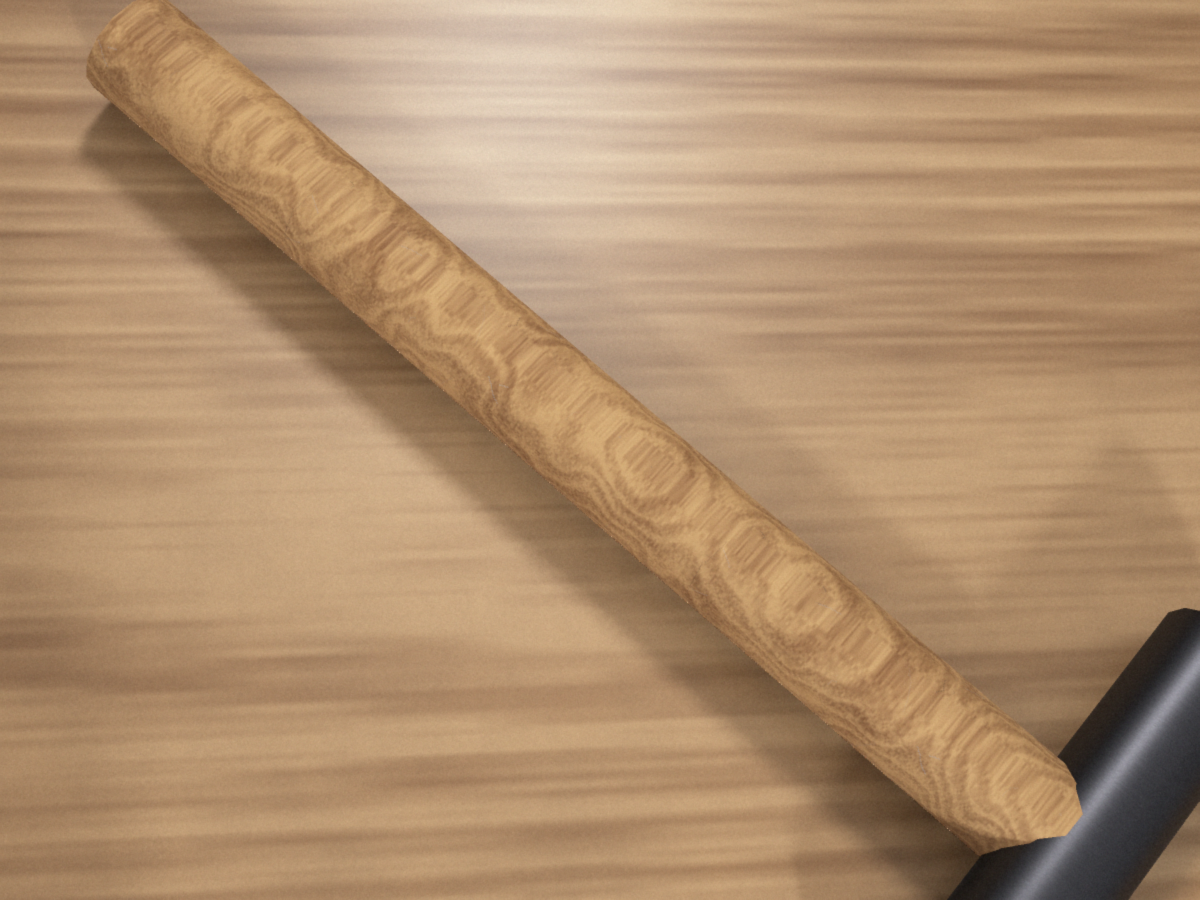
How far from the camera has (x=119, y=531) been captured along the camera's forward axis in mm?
374

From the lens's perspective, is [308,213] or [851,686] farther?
[308,213]

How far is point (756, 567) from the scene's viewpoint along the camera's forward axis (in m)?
0.362

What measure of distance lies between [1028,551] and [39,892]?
8.40 inches

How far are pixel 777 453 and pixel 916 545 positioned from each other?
36 mm

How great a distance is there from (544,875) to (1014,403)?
0.488 ft

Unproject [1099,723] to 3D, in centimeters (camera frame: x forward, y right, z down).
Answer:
(36.5, 9.9, 5.4)

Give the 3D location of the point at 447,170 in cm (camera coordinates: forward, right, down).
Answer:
(41.6, -3.4, -6.3)

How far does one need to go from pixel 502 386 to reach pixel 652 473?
3.5cm

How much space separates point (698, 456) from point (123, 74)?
146mm

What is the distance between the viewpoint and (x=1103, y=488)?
407mm

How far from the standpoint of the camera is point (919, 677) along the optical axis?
35.8 cm

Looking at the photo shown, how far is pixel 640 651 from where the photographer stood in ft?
1.243

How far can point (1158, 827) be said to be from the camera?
1.161 ft

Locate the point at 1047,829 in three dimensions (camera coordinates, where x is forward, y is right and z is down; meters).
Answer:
(0.350, 0.085, 0.072)

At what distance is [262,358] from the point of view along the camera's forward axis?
0.393 metres

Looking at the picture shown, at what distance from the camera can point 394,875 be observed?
35.6 centimetres

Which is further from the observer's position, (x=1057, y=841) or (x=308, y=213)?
(x=308, y=213)

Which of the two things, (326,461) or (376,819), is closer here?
(376,819)

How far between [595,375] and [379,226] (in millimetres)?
54

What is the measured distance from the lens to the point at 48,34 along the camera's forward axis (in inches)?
16.36
